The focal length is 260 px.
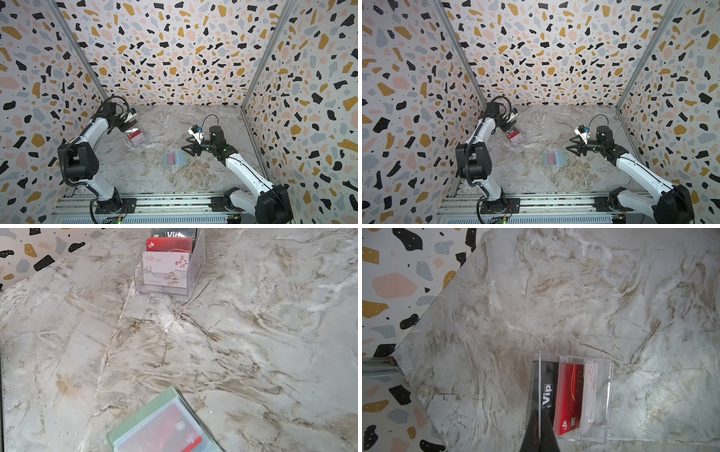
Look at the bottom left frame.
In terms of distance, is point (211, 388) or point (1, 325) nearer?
point (211, 388)

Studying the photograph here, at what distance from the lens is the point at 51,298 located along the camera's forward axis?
0.52 metres

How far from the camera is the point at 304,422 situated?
0.31 meters

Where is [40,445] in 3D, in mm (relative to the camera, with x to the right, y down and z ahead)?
(-187, 133, 334)

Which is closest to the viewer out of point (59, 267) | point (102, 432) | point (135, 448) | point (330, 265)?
point (135, 448)

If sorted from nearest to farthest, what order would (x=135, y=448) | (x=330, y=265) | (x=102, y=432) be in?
(x=135, y=448) < (x=102, y=432) < (x=330, y=265)

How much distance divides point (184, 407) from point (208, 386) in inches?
1.72

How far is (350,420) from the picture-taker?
30.9 cm

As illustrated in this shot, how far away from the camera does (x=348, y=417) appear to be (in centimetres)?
31.0

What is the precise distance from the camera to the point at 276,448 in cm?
30.0

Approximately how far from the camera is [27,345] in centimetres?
45.0

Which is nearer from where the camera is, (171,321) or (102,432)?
(102,432)

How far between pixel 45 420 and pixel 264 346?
1.036 feet

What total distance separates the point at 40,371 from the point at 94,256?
0.30 m

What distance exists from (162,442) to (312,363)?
19.8 cm

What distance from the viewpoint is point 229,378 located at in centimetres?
35.4

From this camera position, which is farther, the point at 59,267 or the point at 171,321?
the point at 59,267

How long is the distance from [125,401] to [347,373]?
0.26 metres

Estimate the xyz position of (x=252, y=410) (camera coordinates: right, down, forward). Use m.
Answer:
(0.080, 0.074, 0.327)

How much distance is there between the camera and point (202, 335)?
40.0cm

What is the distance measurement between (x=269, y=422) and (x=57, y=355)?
32.8cm

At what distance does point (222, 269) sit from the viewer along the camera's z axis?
1.568 feet

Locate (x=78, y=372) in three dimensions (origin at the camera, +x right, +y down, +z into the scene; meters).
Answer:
(-0.159, 0.048, 0.396)
